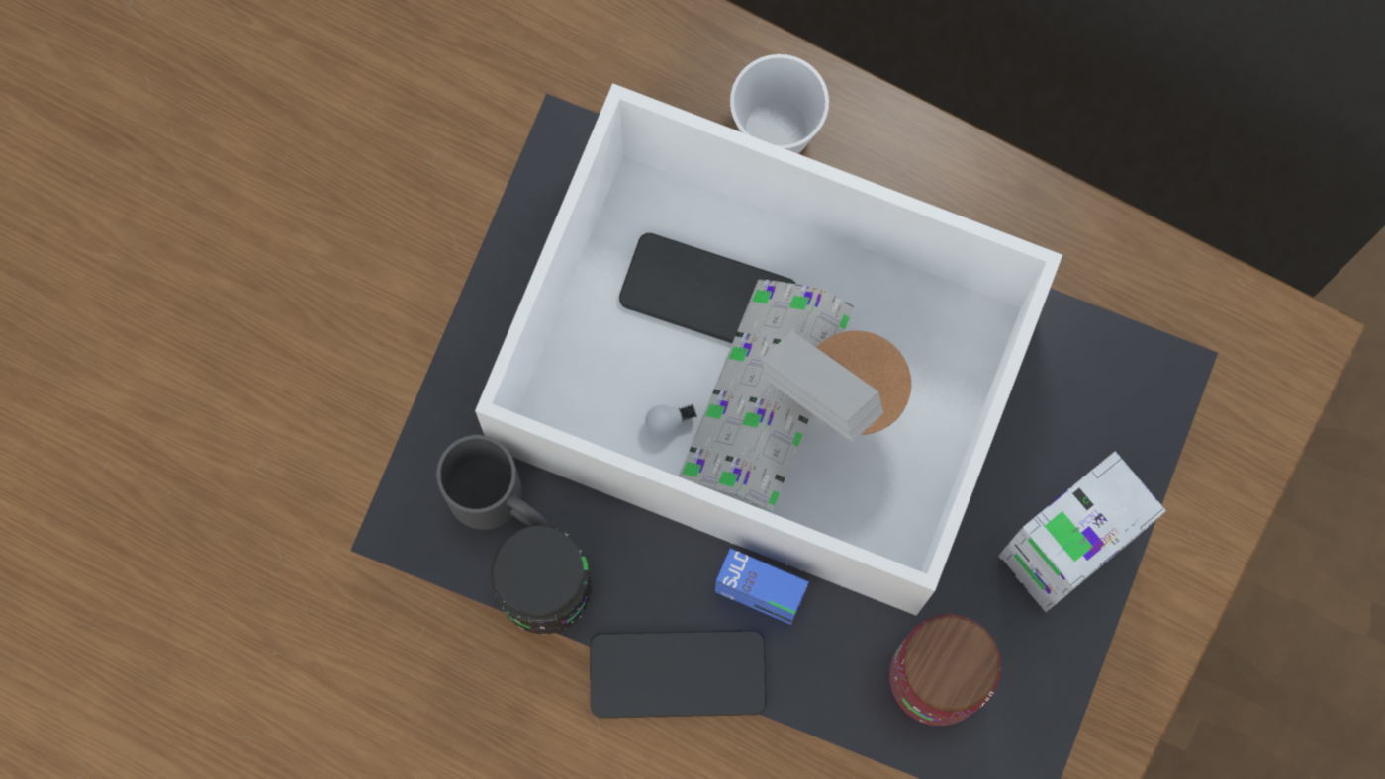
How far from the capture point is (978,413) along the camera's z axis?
237.4cm

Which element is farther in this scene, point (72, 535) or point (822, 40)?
point (822, 40)

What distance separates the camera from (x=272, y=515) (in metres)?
2.356

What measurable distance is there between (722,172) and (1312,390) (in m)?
0.555

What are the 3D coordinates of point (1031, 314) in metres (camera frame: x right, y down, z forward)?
(0.278, -0.061, 2.220)

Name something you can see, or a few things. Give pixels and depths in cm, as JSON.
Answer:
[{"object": "jar", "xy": [945, 669], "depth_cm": 220.9}, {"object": "box", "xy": [752, 408], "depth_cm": 229.3}]

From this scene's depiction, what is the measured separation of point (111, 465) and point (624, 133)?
1.754ft

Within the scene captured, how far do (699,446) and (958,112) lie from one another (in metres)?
0.863

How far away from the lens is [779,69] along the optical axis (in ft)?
7.787

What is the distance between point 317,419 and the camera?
2.373 m

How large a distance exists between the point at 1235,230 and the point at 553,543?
1.056 m

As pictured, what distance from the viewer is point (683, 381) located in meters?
2.378

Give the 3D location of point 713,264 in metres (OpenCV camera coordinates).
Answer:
(0.019, -0.111, 2.391)

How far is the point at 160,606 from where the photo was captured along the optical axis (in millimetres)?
2340

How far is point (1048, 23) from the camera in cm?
267.7

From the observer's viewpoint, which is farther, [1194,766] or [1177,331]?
[1194,766]

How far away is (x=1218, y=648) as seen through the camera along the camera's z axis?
9.922 feet
